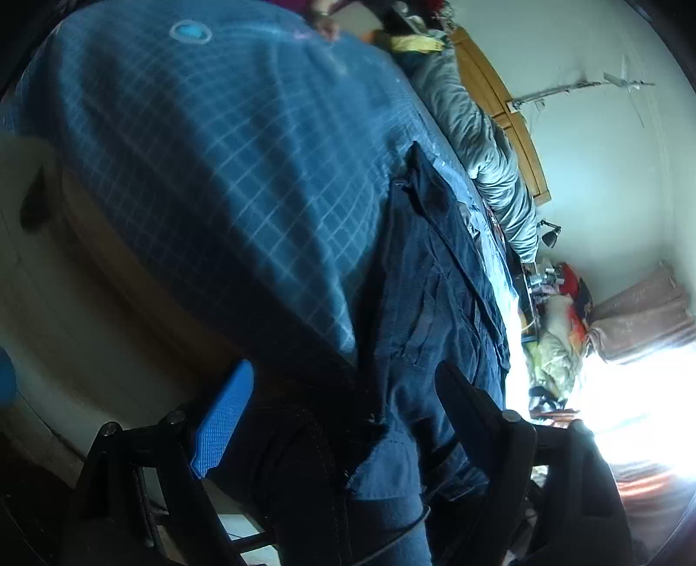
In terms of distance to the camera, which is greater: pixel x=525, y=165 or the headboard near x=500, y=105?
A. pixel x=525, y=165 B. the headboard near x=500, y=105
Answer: A
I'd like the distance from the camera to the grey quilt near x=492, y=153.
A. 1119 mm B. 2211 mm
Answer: A
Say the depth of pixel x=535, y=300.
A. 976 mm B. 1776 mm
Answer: B
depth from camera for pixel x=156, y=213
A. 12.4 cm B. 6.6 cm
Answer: A
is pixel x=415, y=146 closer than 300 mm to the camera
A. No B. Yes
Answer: A
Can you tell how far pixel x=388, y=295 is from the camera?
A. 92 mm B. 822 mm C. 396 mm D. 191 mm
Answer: D
